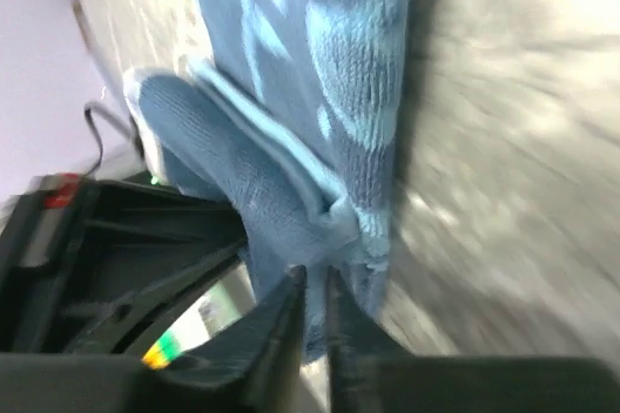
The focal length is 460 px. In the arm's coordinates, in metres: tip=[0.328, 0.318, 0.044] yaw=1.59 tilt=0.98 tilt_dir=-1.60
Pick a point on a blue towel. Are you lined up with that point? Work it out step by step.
Blue towel: at (278, 129)
Going straight down, the gripper lands at: (352, 257)
Gap right in the image ≈ -0.053 m
Gap up in the image ≈ 0.019 m
Image right, in the arm's axes = (cos(yaw), sin(yaw)) = (cos(1.59), sin(1.59)) = (-0.019, 1.000)
Image up, in the arm's axes = (-sin(yaw), cos(yaw)) = (-1.000, -0.019)
Move = gap right × image right + gap up × image up = -0.053 × (-0.019, 1.000) + 0.019 × (-1.000, -0.019) = (-0.018, -0.053) m
New position = tip + move = (0.328, 0.318) + (-0.018, -0.053) = (0.310, 0.265) m
Distance to move = √((-0.018)² + (-0.053)²) = 0.056 m
Lined up (within 0.02 m)? 0.056 ≥ 0.02, so no
